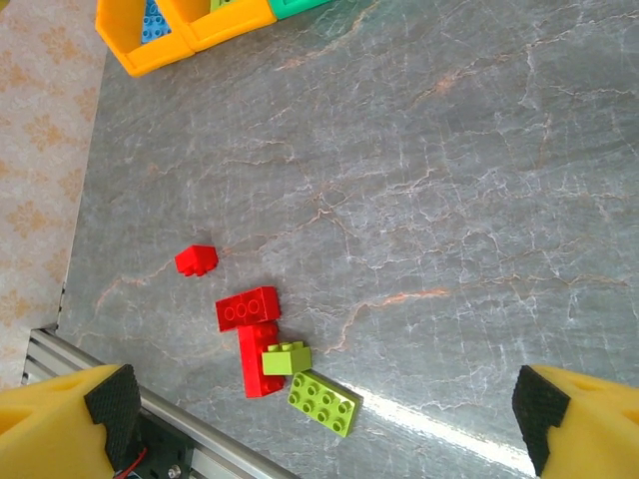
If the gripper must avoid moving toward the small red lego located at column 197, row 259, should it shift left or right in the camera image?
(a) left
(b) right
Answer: b
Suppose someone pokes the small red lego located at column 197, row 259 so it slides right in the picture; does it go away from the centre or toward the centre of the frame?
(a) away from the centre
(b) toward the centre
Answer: b
